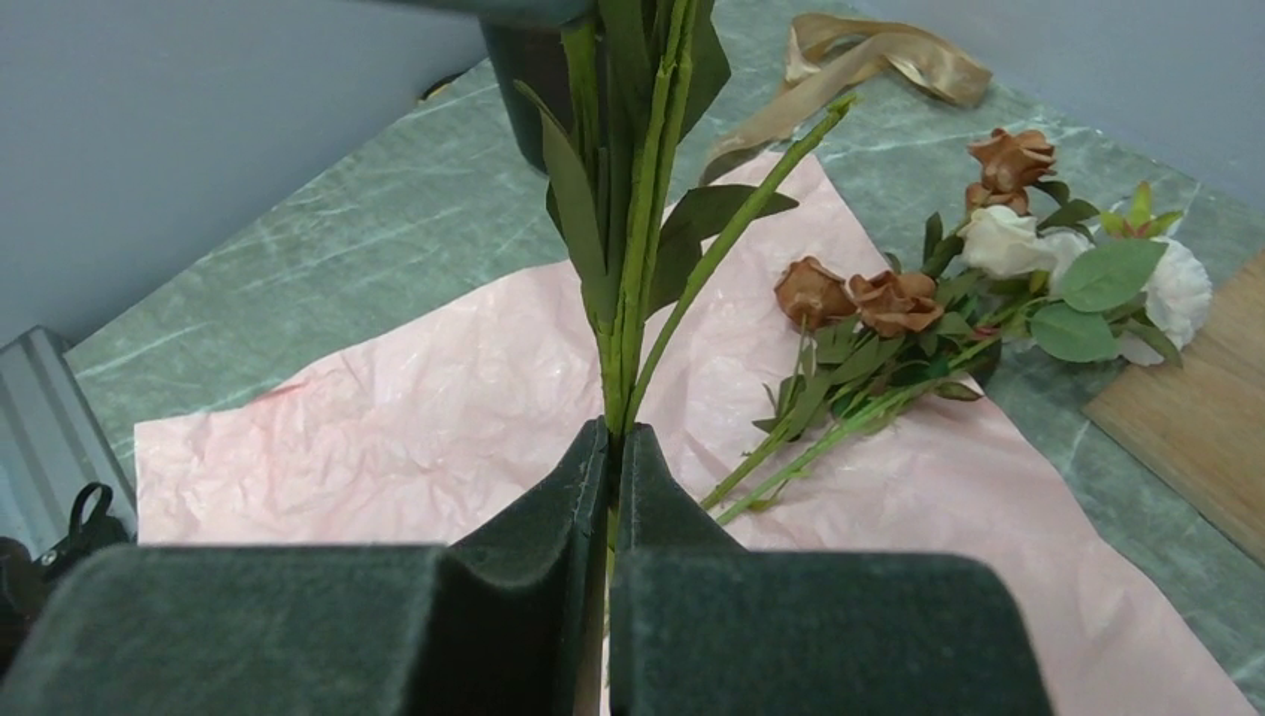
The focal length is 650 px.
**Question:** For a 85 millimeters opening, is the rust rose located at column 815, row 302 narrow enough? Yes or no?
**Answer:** Yes.

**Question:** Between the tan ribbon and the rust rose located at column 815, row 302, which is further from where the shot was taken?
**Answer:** tan ribbon

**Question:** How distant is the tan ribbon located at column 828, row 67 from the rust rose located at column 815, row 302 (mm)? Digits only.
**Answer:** 227

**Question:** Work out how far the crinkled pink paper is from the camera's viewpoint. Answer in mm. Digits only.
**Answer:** 448

